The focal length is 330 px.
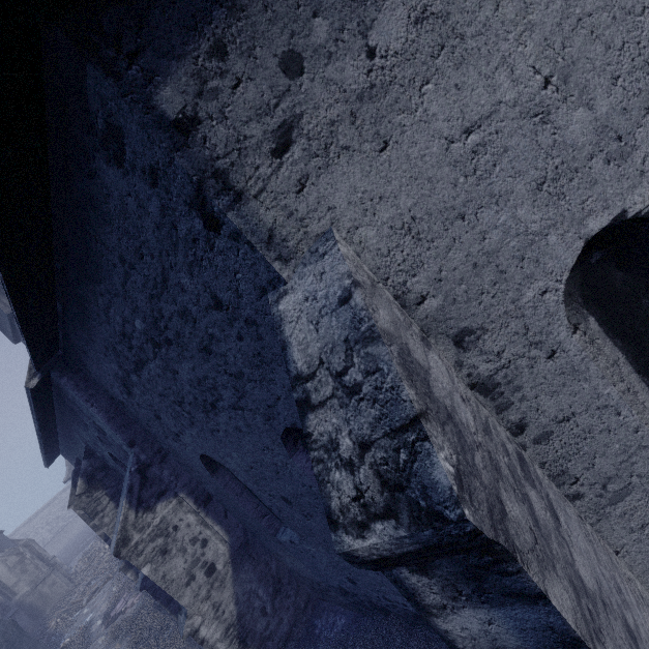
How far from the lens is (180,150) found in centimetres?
212

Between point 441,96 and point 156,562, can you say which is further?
point 156,562

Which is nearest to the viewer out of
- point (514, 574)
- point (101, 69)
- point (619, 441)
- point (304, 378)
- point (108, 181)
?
point (514, 574)

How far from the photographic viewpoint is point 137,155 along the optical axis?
7.53 ft

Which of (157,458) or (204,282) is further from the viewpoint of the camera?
(157,458)

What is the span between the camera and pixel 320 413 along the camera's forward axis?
1.78 metres

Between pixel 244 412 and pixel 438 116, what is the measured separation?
3.25 meters

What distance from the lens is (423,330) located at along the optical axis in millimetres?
2270

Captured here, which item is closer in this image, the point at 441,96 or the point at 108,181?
the point at 441,96

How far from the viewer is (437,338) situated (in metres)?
2.28

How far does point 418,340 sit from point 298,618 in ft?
25.2

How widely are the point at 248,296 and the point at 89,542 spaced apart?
56.9 m

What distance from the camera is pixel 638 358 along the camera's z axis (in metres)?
2.35

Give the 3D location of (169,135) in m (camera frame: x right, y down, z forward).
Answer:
(-0.98, -1.20, 2.11)

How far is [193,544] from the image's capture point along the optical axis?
6.28 m

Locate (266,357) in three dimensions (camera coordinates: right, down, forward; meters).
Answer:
(-0.50, 0.29, 2.88)

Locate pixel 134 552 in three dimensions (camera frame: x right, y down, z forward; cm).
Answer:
(-333, 398, 577)

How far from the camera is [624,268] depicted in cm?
231

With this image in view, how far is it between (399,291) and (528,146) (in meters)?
1.18

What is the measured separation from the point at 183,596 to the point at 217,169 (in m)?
7.20

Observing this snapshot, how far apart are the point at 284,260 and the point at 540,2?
2116mm

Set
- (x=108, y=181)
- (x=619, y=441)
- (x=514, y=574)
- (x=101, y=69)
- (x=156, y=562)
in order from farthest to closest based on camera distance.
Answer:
(x=156, y=562) → (x=108, y=181) → (x=619, y=441) → (x=101, y=69) → (x=514, y=574)

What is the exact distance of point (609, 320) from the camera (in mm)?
2328
